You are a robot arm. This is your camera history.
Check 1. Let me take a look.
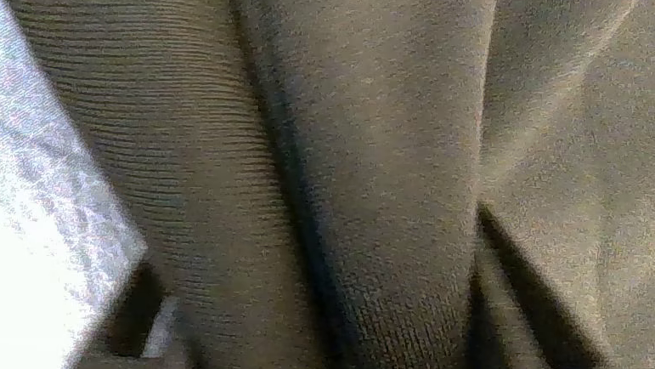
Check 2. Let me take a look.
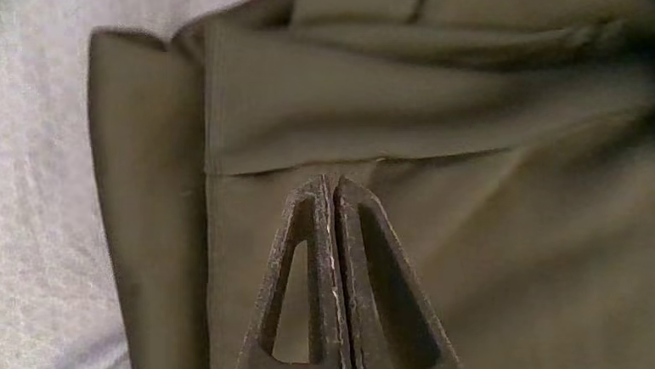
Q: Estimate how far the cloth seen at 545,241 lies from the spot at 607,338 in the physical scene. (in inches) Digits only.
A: 2.7
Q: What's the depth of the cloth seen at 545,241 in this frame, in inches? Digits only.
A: 12.4
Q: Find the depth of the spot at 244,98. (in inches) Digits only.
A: 8.8
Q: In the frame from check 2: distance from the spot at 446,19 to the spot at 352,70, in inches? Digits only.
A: 2.7
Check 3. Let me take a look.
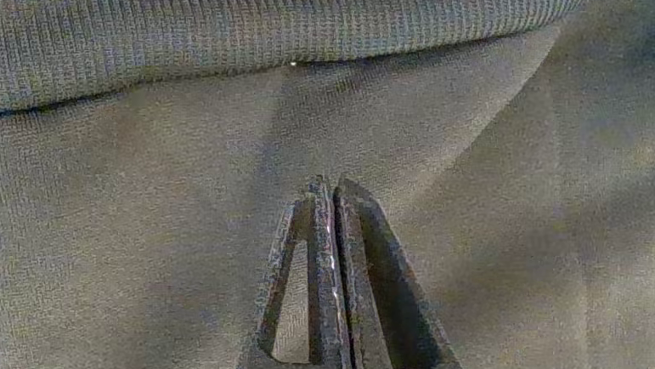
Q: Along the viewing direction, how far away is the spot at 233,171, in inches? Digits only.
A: 5.5
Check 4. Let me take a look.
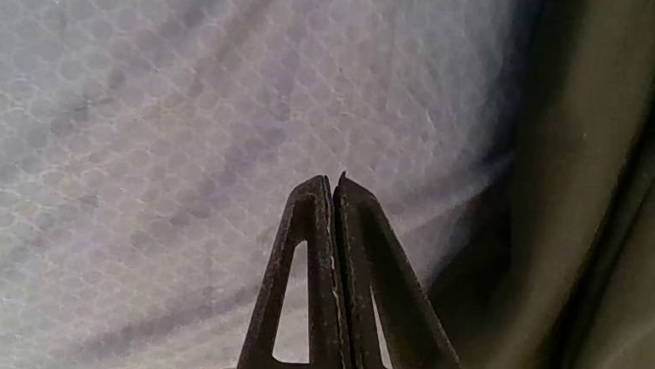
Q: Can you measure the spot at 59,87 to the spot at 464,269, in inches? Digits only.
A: 6.8
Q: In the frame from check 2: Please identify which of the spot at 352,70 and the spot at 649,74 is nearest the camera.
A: spot at 352,70
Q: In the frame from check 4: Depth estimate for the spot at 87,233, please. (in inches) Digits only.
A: 7.2
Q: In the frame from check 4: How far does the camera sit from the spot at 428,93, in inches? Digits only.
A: 8.4
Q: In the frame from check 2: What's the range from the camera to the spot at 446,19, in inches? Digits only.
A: 11.3
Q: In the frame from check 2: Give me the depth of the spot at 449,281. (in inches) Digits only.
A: 11.9
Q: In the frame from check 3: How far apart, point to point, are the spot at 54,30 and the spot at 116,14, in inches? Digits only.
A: 0.5
